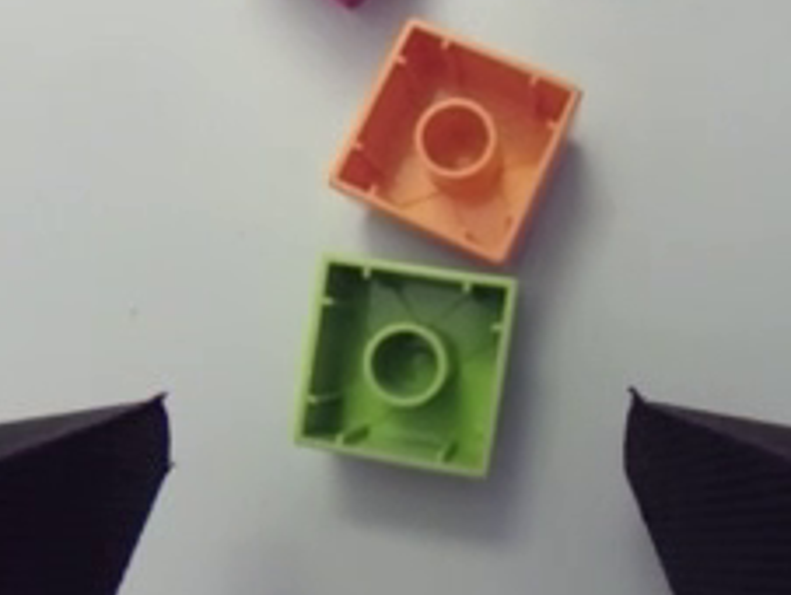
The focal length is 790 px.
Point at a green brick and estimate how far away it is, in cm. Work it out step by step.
Pixel: (414, 323)
Edge pixels: (308, 349), (501, 379)
Apparent size = √((501 - 308)² + (379 - 349)²) = 195 px
Physical size ≈ 3.2 cm
Depth = focal length · physical size / apparent size = 790 · 3.2 / 195 = 13.0 cm
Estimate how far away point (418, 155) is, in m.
0.13
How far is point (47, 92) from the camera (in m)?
0.17
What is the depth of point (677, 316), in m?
0.14
